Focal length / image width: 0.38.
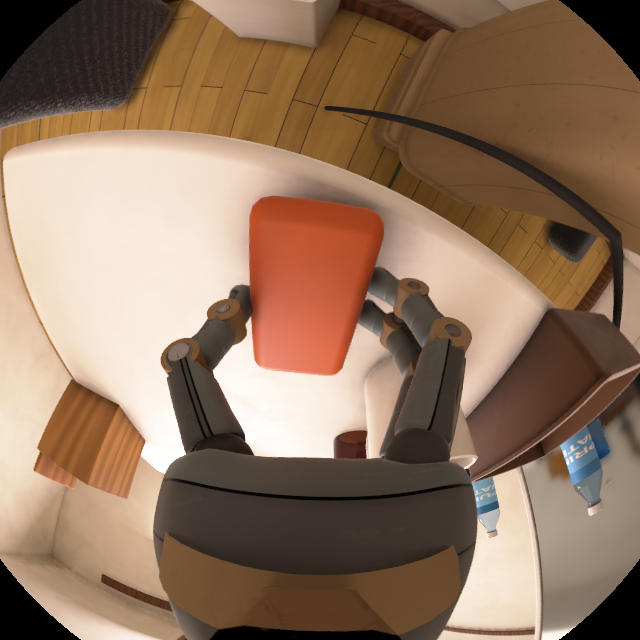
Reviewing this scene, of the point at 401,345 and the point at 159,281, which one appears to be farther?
the point at 159,281

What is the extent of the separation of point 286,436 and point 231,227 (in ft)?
0.897

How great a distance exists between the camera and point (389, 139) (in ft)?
1.562

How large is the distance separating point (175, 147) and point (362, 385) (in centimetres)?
22.8

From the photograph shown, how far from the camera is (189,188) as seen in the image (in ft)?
0.343

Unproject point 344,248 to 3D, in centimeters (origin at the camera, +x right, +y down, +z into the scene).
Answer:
(0.9, -2.7, 8.8)

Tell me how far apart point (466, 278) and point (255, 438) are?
1.064 feet

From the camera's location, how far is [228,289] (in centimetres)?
14.8

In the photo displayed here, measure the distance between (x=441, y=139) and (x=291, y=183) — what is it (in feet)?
1.337

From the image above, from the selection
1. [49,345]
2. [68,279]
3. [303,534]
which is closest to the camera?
[303,534]

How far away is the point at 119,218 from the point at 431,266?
205 millimetres

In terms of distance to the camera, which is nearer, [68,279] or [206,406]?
[206,406]

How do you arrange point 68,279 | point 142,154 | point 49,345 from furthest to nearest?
point 49,345
point 68,279
point 142,154

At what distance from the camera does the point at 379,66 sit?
17.43 inches

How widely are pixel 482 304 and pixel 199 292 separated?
20.2 centimetres

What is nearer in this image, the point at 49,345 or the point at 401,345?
the point at 401,345

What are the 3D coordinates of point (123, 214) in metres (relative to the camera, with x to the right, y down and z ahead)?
(-0.128, -0.069, 0.109)

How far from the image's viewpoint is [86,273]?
135mm

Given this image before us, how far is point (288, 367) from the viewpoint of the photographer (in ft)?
0.441

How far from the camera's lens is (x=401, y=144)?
0.442 meters

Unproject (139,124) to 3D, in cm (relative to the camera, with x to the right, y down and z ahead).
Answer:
(-69.6, -75.4, 51.6)

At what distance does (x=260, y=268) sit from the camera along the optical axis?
0.094m

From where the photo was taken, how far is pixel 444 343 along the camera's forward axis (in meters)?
0.066
